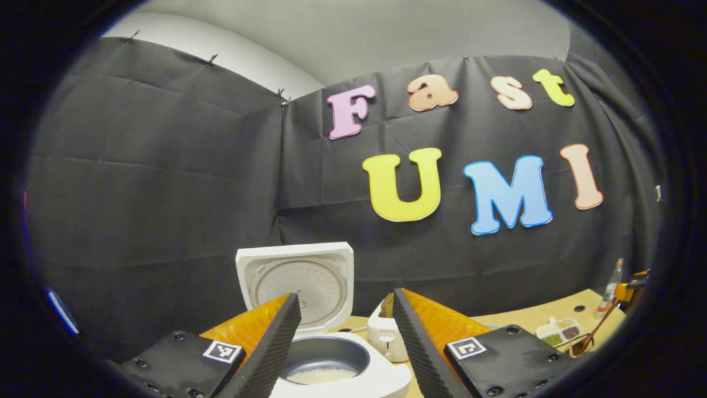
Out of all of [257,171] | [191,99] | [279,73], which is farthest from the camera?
[279,73]

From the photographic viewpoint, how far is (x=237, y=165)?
0.980 metres

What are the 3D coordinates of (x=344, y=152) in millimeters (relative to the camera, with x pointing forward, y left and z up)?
(1043, 42, 262)

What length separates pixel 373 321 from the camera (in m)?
0.506

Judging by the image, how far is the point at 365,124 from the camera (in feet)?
3.339

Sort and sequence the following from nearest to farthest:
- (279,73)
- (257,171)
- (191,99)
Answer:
(191,99), (257,171), (279,73)

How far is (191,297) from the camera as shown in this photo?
61.1cm

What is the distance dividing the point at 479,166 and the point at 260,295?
33.55 inches

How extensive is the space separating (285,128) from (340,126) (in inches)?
17.88

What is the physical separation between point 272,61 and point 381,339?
3.062 metres

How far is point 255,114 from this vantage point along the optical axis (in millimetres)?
1115

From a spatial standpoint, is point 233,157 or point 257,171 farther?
point 257,171

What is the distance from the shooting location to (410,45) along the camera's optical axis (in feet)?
6.423

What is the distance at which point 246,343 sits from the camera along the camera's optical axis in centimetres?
7.0

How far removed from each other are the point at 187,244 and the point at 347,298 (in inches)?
27.49

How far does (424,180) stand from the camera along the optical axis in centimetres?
81.8

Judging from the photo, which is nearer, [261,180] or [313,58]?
[261,180]

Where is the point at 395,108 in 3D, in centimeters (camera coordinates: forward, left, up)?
(94.4, -21.0, 49.4)

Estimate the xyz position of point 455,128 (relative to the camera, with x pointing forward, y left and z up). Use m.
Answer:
(0.789, -0.431, 0.333)

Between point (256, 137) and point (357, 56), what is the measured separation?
7.291ft

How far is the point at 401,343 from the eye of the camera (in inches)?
17.66

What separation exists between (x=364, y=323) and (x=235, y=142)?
3.847 ft

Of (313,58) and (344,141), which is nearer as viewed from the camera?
(344,141)
